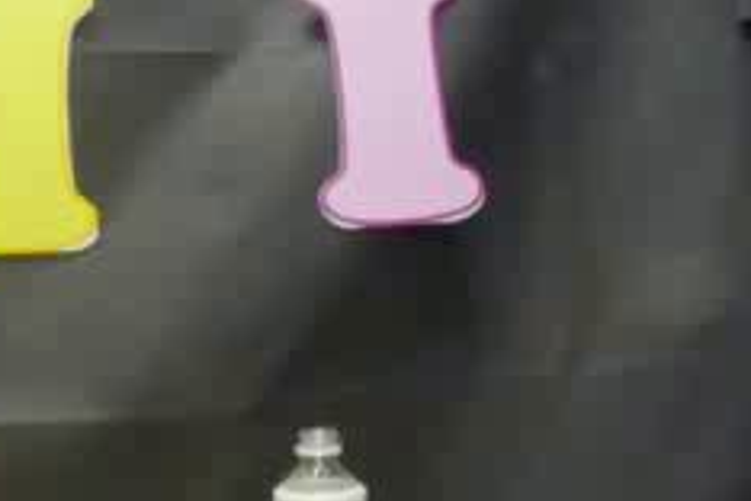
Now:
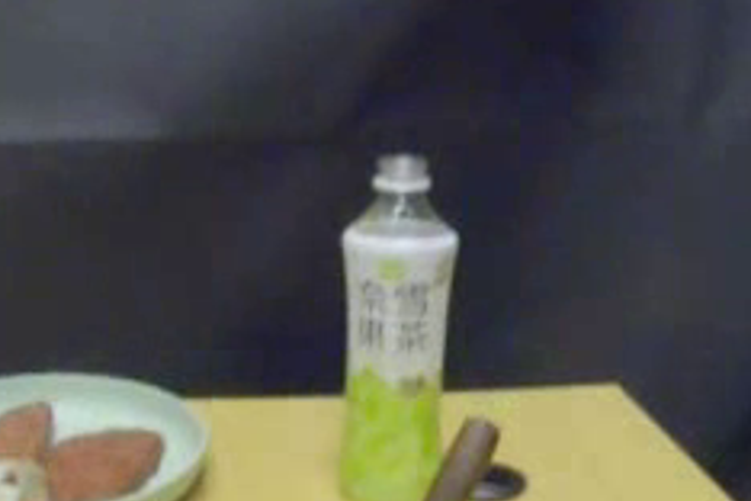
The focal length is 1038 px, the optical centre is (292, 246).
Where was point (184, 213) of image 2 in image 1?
[132, 480]
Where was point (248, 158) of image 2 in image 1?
[184, 437]
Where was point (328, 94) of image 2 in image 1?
[250, 379]
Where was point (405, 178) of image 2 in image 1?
[321, 445]
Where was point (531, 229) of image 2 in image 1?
[432, 482]
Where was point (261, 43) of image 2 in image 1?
[191, 332]
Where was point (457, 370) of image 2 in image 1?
out of view
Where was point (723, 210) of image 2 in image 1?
[604, 446]
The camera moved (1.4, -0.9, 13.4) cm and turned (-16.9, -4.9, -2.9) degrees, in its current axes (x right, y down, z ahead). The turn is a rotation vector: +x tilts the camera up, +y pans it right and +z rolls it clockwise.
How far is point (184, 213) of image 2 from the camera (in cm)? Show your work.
Match in image 1: (132, 480)
Lens distortion: too large to triangulate
Depth ≈ 82.1 cm
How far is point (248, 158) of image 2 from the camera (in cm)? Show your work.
Match in image 1: (184, 437)
Lens distortion: too large to triangulate
Depth ≈ 82.0 cm
